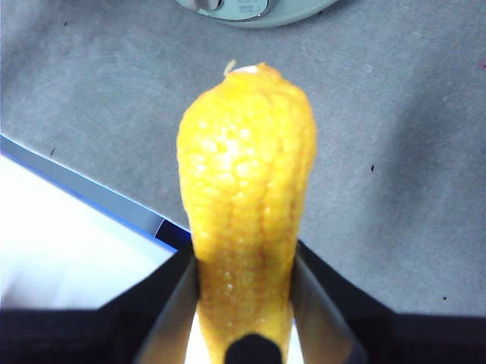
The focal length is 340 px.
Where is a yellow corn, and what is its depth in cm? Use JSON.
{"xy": [247, 196], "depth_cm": 9.5}
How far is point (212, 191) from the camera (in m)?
0.096
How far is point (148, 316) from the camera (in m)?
0.077
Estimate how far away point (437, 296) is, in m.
0.292
